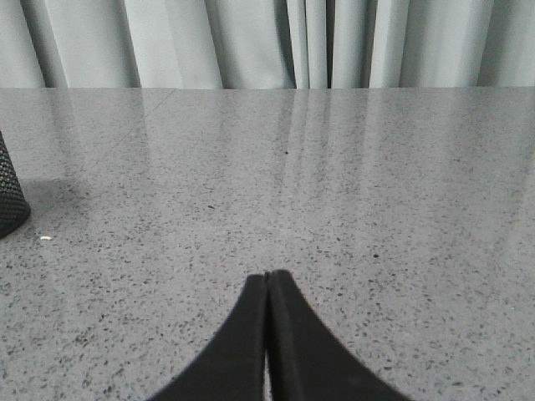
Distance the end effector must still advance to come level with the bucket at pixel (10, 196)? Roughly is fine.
roughly 16cm
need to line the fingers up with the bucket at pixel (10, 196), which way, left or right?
left
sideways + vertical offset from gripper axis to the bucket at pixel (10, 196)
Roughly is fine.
left 17cm; down 3cm
